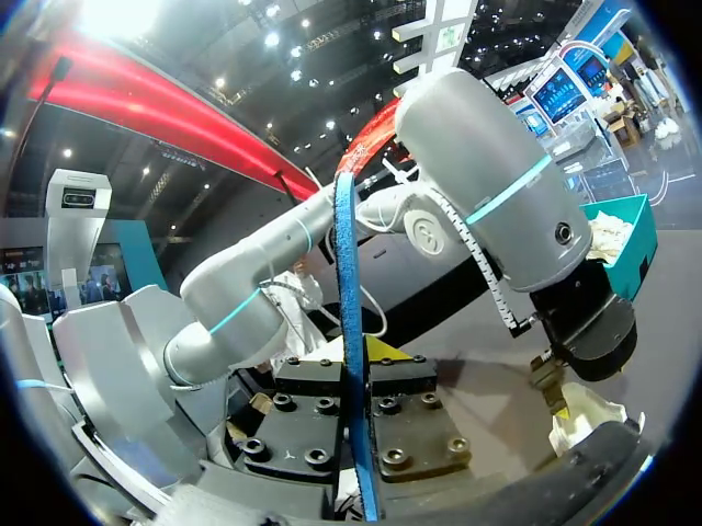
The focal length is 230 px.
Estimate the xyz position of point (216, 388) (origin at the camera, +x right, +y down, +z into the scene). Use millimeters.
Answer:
(-343, 336, 424)

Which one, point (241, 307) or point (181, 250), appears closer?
point (241, 307)

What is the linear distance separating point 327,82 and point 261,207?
3.838 meters

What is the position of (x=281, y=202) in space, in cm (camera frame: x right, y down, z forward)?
(-212.2, -142.9, 629.7)

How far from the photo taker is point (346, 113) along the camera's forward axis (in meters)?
5.864

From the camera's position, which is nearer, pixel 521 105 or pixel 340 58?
pixel 340 58

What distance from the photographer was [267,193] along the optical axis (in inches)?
239.81

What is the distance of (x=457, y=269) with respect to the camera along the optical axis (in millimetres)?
2462

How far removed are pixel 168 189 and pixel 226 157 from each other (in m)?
1.811

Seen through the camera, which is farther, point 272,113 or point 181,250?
point 181,250

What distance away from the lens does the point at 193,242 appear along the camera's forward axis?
598.0 cm

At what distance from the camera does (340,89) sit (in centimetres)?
503.9

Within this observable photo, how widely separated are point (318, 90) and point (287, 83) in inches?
34.12

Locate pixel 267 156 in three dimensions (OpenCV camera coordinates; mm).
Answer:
(-2306, -2500, 5379)

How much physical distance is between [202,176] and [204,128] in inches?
60.70

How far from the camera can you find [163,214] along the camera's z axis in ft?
15.683

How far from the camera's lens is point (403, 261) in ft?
8.332

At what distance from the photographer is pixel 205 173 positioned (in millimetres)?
4834

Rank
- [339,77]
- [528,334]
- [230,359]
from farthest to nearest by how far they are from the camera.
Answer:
[339,77] → [528,334] → [230,359]

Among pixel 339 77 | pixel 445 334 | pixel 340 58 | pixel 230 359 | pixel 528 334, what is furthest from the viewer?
pixel 339 77

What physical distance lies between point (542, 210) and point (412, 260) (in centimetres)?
246.9

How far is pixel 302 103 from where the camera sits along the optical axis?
4920 mm

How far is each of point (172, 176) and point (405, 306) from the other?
5856mm
